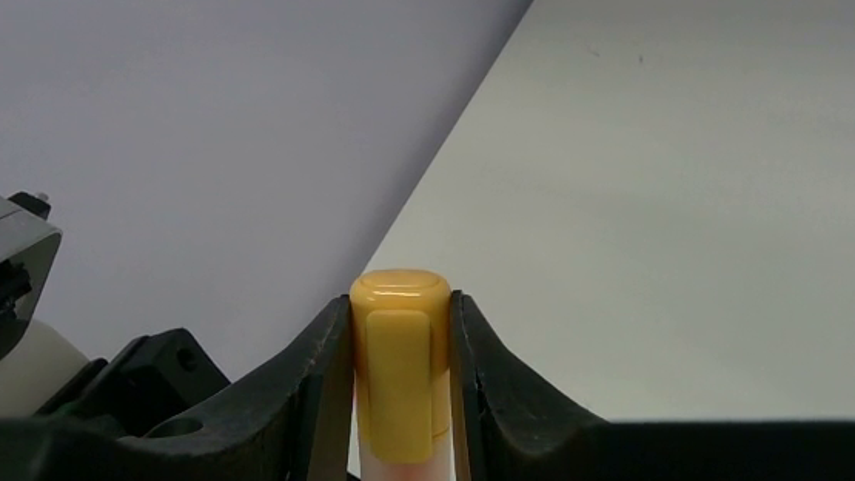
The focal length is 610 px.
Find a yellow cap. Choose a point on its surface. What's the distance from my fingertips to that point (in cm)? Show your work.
Where the fingertips would meet: pixel (403, 313), depth ≈ 14.9 cm
Yellow cap: pixel (399, 307), depth ≈ 13.5 cm
Ahead = object depth - fingertip depth = 13.5 - 14.9 = -1.4 cm
Right of the fingertips ≈ 0.0 cm
Down from the fingertips ≈ -0.3 cm
Distance = √(ahead² + right² + down²) = √((-1.4)² + 0.0² + (-0.3)²) = 1.4 cm
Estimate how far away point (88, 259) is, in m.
0.503
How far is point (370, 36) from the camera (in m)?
0.588
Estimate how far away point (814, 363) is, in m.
0.344
